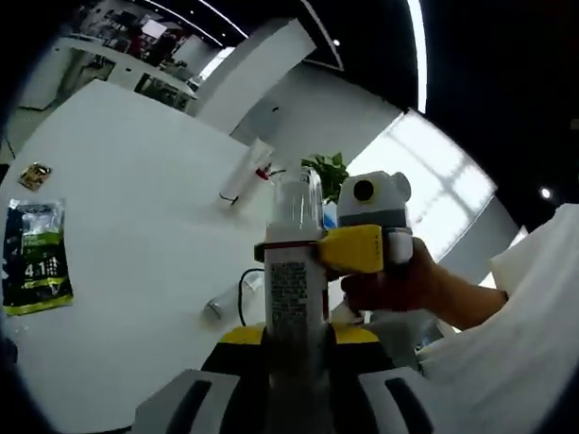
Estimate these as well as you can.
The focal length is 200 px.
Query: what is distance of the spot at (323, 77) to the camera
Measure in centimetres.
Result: Looks like 300.4 centimetres.
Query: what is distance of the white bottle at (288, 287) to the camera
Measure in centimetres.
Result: Looks like 9.4 centimetres.
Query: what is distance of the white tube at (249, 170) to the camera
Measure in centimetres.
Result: Looks like 43.3 centimetres.
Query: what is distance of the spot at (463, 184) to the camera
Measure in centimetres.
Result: Looks like 190.3 centimetres.
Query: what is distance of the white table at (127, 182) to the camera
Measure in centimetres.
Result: Looks like 27.2 centimetres.
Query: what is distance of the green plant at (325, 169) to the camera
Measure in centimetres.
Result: Looks like 119.6 centimetres.
